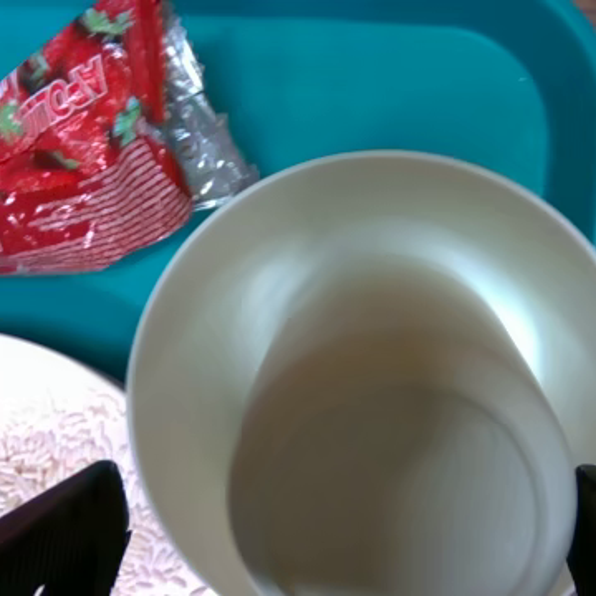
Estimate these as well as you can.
Q1. Would lifting the white bowl at (389, 363) straight up in the picture leave it on the left side of the image?
A1. no

Q2. Sharing only one half of the picture, left or right, which half would mostly leave out the white bowl at (389, 363)?
A2. left

